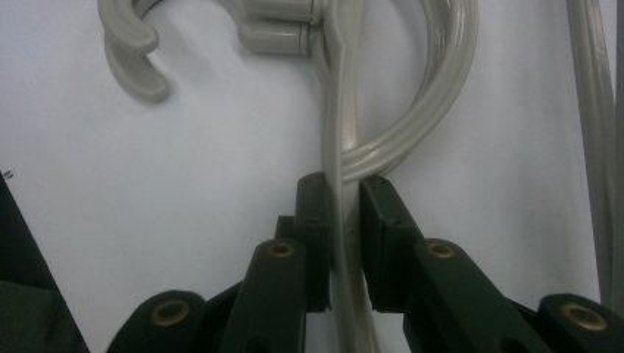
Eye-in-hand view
What depth does the camera see point (486, 214) at? No need to be exact. Answer: Roughly 118 millimeters.
what is distance of point (68, 152) to the camera
No need to be exact. Answer: Roughly 117 millimeters.
Tell me how far it is between point (68, 152) and point (486, 214). No need to be exact. Answer: Roughly 156 millimeters.
Find the depth of point (102, 255). No need to be exact. Answer: Roughly 110 millimeters.
